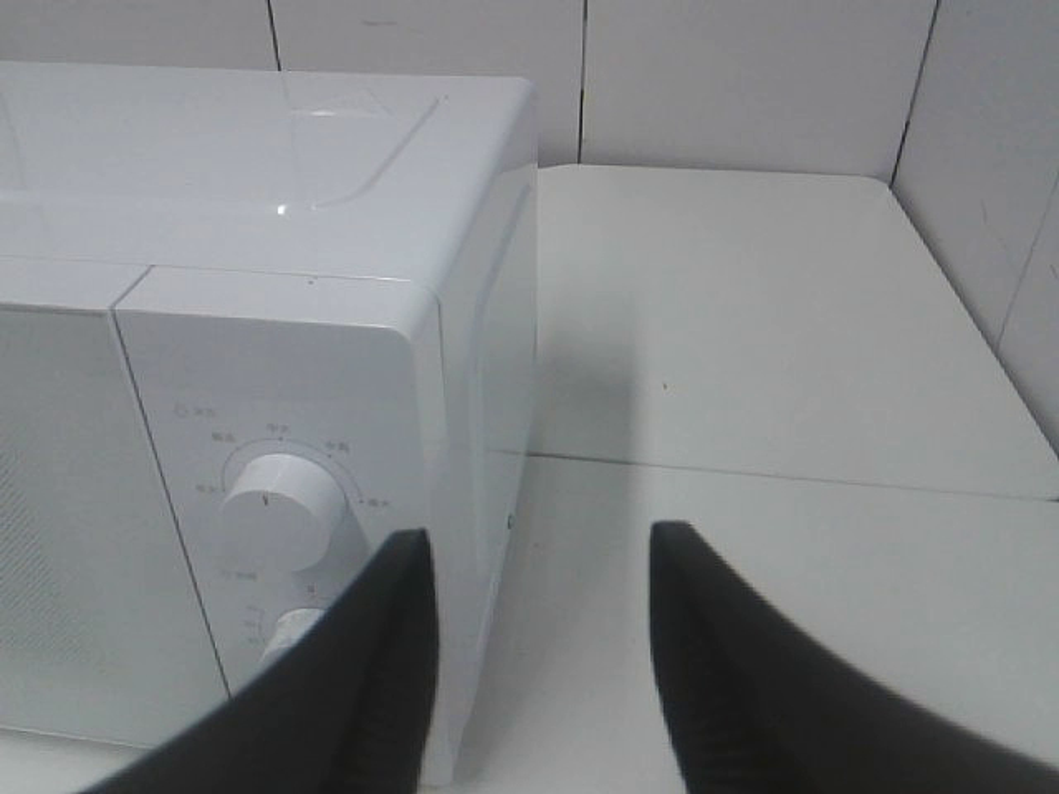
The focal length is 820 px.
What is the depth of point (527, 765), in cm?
39.5
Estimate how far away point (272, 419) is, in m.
0.262
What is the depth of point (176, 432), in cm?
27.0
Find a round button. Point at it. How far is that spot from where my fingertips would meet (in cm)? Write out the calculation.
Where the fingertips would meet: pixel (531, 580), depth ≈ 12.0 cm
Round button: pixel (285, 508), depth ≈ 26.0 cm
Ahead = object depth − fingertip depth = 26.0 − 12.0 = 14.0 cm
Right of the fingertips ≈ -7.7 cm
Down from the fingertips ≈ 1.4 cm
Distance = √(ahead² + right² + down²) = √(14.0² + (-7.7)² + 1.4²) = 16.0 cm
